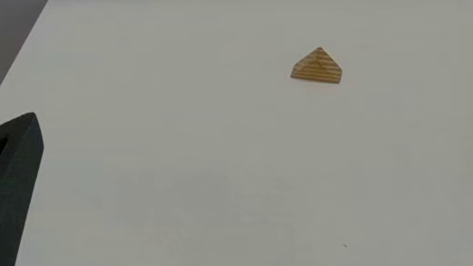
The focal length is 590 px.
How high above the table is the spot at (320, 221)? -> approximately 0 millimetres
